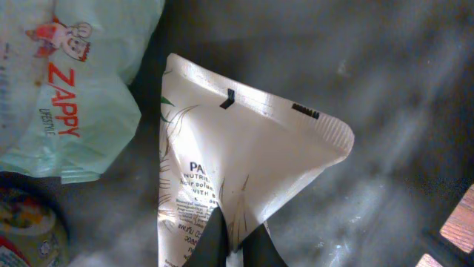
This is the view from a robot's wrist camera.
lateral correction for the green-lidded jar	left
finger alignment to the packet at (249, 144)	right by 0.006 meters / up by 0.025 meters
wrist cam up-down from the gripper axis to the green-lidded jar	down by 0.016 meters
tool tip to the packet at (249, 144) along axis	0.016 meters
